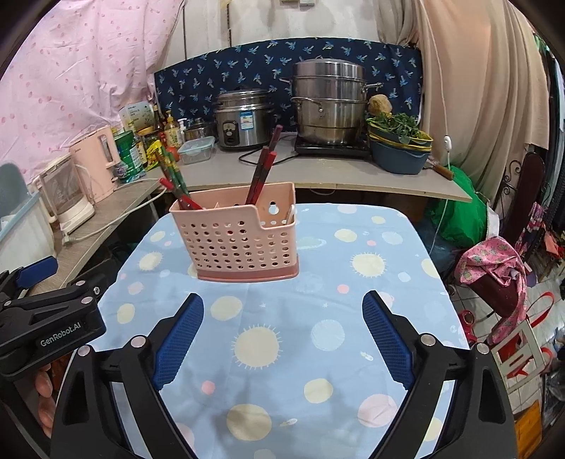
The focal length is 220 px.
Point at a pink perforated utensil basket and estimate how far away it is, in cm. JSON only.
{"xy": [244, 243], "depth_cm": 31.9}
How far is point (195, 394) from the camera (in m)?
0.214
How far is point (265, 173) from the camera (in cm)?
25.0
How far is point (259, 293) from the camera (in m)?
0.345
